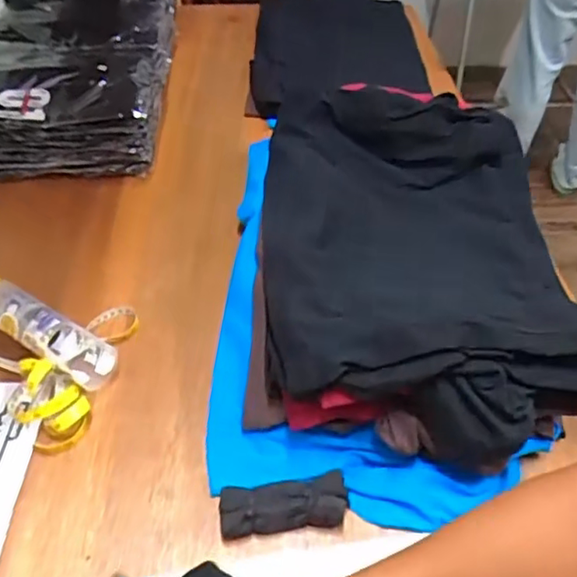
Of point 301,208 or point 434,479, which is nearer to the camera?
point 434,479

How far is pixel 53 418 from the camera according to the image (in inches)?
25.71

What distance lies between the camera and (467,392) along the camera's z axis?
56.9cm

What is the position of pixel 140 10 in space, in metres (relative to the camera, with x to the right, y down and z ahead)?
(-0.290, -0.543, 1.119)

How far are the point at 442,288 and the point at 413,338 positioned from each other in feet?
0.586

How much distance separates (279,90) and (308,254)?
505 millimetres

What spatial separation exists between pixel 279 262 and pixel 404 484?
264 mm

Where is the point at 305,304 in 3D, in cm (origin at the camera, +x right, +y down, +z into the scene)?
(1.7, 1.6, 62.0)

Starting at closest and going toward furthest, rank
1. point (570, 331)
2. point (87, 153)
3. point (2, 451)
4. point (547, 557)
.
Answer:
1. point (547, 557)
2. point (570, 331)
3. point (2, 451)
4. point (87, 153)

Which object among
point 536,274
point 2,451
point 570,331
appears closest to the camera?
point 570,331

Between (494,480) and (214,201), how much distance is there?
1.970ft

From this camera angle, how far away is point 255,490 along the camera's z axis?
0.619m

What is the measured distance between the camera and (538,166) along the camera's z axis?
7.520 ft

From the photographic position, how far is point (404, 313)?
0.581 m

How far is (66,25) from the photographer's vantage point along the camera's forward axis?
1121 mm

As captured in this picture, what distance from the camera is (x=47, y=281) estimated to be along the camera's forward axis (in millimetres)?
932

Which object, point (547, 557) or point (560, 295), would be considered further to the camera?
point (560, 295)

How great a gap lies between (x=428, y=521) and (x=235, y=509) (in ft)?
0.637

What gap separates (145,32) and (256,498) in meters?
0.856

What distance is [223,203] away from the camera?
0.981 meters

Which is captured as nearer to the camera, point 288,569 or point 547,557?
point 547,557

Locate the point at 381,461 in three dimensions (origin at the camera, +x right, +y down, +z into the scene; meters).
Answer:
(0.098, 0.181, 0.642)

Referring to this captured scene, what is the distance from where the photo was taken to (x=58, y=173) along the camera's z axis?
3.128 ft
